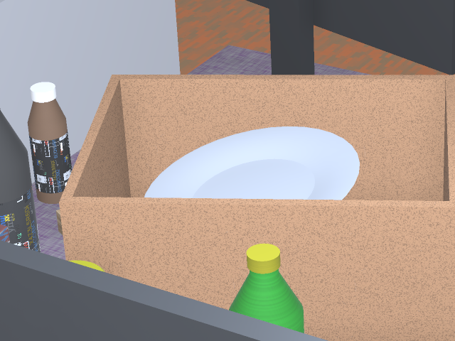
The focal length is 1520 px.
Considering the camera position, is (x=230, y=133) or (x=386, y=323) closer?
(x=386, y=323)

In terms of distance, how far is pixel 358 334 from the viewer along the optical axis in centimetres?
156.0

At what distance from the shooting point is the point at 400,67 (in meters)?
3.706

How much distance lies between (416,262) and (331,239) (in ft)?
0.290

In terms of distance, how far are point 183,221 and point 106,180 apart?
207 mm

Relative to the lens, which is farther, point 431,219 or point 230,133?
point 230,133

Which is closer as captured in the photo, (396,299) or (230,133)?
(396,299)

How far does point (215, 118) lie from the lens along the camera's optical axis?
1.783 meters

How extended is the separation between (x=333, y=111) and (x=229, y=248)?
302 millimetres

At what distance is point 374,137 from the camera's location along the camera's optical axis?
5.814ft

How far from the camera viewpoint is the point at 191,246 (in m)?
1.531

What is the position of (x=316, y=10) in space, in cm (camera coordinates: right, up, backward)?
(11.2, 20.4, -192.7)

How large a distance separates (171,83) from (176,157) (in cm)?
9.8

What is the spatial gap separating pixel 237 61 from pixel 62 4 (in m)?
0.289

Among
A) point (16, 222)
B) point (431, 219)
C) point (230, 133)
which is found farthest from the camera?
point (230, 133)

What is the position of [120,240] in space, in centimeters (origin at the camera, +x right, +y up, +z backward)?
(-10.8, -7.1, -153.7)

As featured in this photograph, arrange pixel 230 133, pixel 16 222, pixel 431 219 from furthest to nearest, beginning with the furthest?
pixel 230 133 > pixel 16 222 > pixel 431 219

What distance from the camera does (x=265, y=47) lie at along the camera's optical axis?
151.74 inches

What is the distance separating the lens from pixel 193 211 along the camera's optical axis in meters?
1.510

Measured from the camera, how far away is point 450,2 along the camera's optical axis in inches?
68.82

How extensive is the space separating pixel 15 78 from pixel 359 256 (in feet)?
2.196

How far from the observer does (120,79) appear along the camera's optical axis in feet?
5.815

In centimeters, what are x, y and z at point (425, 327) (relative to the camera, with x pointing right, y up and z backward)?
(20.2, -16.1, -154.7)
